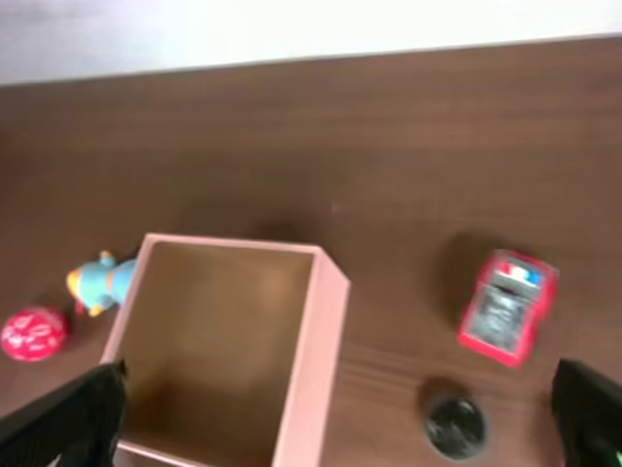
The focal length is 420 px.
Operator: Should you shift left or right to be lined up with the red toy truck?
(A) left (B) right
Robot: B
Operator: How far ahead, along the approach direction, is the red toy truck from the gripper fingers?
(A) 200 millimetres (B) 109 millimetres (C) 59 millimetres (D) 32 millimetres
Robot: A
